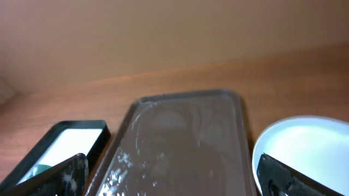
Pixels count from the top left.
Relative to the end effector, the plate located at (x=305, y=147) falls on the right.
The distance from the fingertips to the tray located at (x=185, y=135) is 30.3 centimetres.
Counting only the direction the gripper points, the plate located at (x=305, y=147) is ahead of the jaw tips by 16.4 centimetres.
